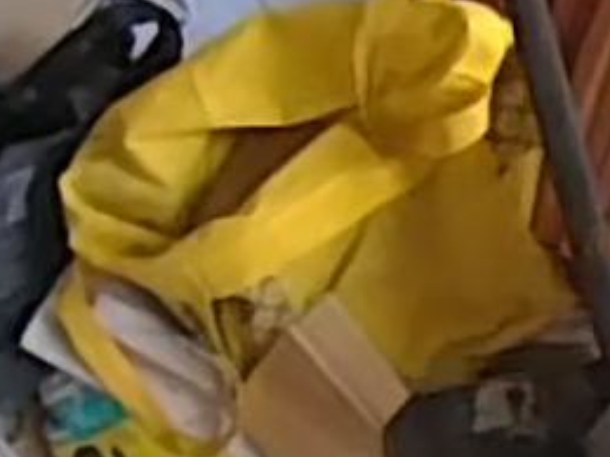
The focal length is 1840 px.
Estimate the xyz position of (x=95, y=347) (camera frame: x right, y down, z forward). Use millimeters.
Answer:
(-141, 80, 1255)

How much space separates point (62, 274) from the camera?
1.243 metres

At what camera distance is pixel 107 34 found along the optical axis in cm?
127.7

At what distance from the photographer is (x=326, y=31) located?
1196mm

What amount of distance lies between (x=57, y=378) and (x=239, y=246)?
0.612 ft

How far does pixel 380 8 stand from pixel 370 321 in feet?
0.773

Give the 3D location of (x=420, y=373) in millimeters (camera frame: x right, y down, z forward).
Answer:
(76, 96, 1215)

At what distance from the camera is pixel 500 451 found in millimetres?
333

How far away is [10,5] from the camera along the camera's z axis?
56.69 inches

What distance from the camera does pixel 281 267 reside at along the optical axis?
3.881 feet

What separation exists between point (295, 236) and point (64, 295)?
0.171 metres

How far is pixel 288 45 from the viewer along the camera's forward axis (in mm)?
1201

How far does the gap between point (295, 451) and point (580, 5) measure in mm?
354

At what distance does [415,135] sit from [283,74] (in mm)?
97

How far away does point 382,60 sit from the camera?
1.154 m

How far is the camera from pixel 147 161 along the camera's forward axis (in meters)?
1.233

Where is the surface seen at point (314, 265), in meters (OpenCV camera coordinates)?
(0.006, 0.024, 1.190)

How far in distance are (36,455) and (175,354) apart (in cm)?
12.8
